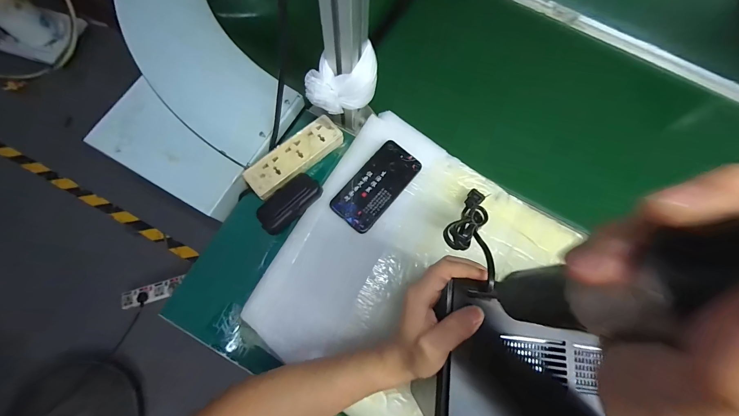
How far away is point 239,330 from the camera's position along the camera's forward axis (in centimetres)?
45.8

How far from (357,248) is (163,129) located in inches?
16.21

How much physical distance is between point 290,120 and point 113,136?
10.59 inches

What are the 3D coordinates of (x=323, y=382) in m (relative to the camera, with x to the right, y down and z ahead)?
(-0.048, 0.182, 0.323)

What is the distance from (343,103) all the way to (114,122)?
35.6 cm

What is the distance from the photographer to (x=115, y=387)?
117.0cm

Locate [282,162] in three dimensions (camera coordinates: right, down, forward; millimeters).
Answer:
(-140, -72, 498)

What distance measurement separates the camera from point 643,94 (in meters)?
0.596

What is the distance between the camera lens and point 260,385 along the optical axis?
33.5cm

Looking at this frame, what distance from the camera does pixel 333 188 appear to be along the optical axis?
506 mm

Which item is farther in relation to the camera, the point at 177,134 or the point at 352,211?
the point at 177,134

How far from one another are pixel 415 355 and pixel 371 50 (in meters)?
0.359

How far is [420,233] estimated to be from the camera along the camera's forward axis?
49.1 centimetres

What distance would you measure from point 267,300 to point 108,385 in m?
1.191

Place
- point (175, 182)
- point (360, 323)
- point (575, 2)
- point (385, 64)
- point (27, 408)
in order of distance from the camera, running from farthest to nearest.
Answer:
point (27, 408) > point (575, 2) > point (385, 64) > point (175, 182) > point (360, 323)

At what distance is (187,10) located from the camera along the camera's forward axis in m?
0.667

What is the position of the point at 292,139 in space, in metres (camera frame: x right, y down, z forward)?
(-0.126, -0.113, 0.509)

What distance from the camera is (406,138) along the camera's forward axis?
0.536 m

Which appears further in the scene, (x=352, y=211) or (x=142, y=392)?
(x=142, y=392)

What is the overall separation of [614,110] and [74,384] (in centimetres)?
177.0

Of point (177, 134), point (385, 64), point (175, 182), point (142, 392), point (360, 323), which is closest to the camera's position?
point (360, 323)

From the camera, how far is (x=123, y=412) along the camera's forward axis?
1205 mm

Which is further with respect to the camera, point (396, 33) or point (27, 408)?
point (27, 408)
